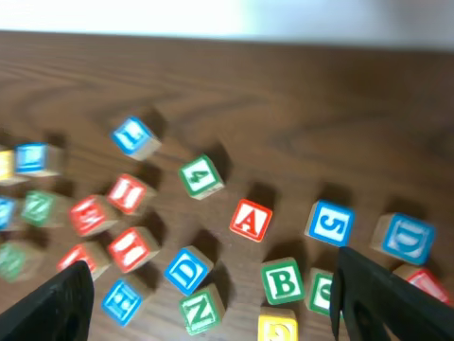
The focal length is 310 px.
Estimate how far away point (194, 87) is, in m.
0.330
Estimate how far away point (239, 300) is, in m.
0.282
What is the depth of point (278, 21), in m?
0.296
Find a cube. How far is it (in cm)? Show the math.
Pixel: (403, 236)
Opposite edges: (396, 256), (411, 218)
Span in pixels = sqrt((411 - 396)^2 + (256 - 218)^2) = 41 px
True span ≈ 3.2 cm
Distance = focal length * true span / span in pixels = 310 * 3.2 / 41 = 24.2 cm
